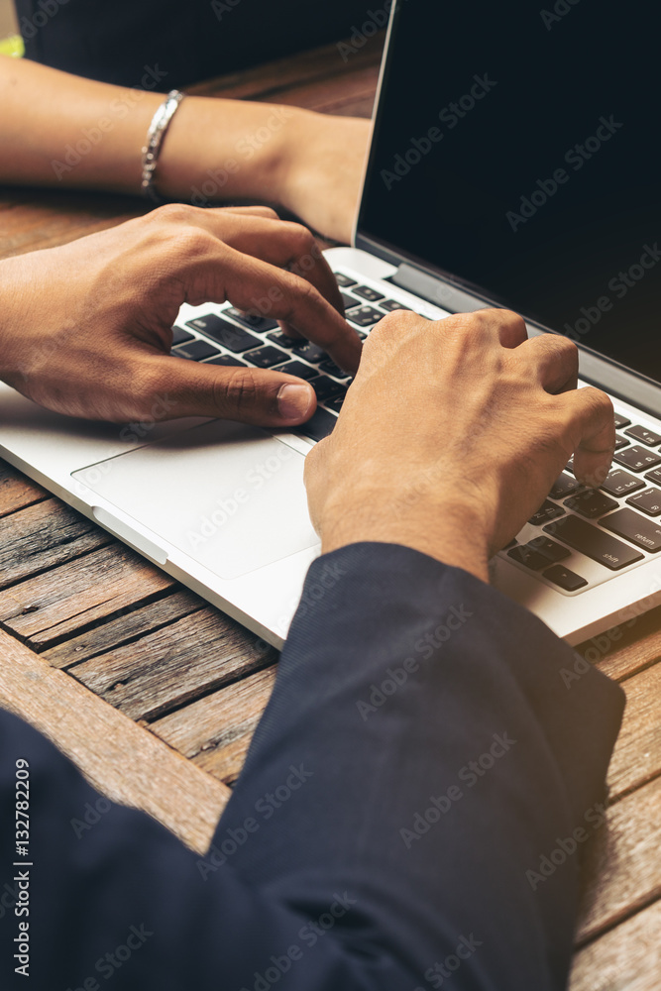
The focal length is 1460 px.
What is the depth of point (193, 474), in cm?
57.2
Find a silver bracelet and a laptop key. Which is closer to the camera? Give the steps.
Silver bracelet: at (157, 142), depth ≈ 80.0 cm
Laptop key: at (594, 542), depth ≈ 53.9 cm
Compare the depths: 53.9 < 80.0
Answer: laptop key
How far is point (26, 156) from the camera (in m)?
0.800
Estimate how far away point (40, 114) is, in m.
0.809
